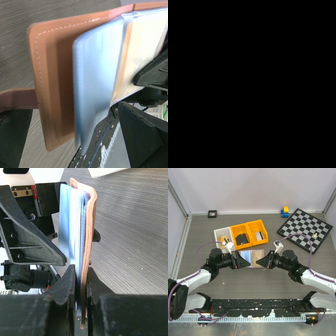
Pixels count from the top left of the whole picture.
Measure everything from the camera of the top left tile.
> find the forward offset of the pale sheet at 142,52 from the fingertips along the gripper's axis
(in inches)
1.3in along the approach axis.
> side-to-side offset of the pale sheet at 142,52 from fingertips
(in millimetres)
Roughly 66mm right.
